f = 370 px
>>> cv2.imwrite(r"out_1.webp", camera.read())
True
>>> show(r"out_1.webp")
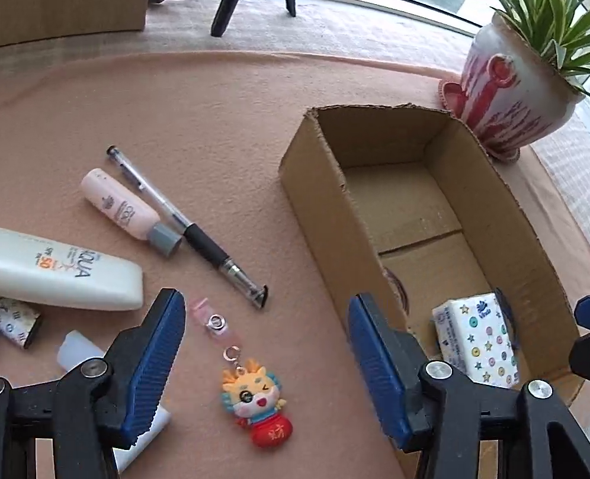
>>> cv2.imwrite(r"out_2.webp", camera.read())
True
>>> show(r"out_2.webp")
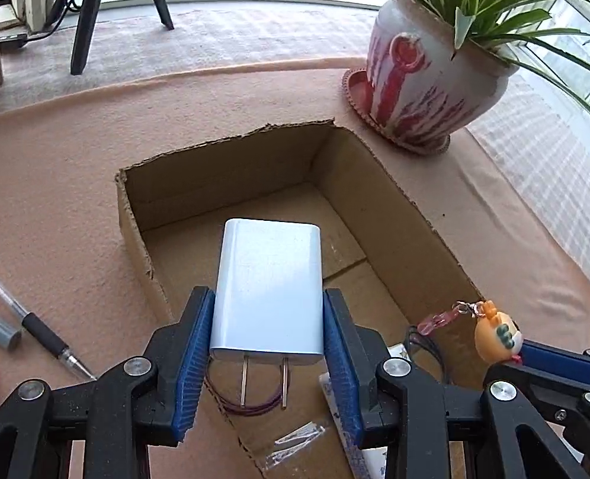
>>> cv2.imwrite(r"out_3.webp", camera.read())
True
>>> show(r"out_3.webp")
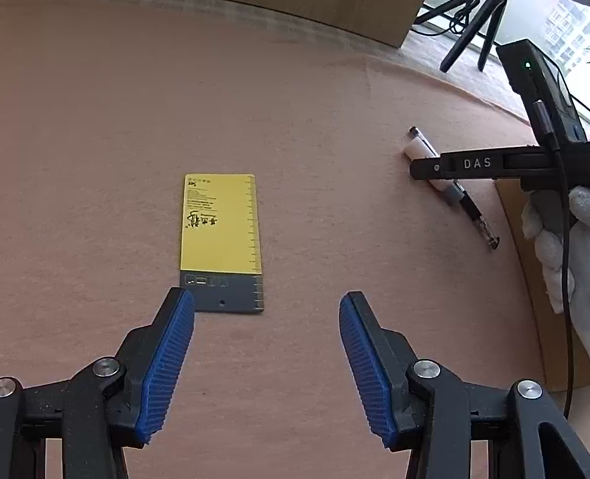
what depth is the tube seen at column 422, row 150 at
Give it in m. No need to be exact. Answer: 0.32 m
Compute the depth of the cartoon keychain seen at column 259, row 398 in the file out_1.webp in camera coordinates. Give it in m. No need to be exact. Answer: 0.17 m
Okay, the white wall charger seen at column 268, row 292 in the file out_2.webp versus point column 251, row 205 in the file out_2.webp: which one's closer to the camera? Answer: the white wall charger seen at column 268, row 292 in the file out_2.webp
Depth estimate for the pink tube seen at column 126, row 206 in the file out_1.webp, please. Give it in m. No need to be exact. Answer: 0.19 m
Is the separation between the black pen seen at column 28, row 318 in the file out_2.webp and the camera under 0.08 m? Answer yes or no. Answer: no
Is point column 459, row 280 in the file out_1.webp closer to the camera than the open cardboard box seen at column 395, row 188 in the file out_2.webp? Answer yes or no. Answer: no
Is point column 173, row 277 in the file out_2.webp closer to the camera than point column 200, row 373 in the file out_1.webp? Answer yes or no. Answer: no
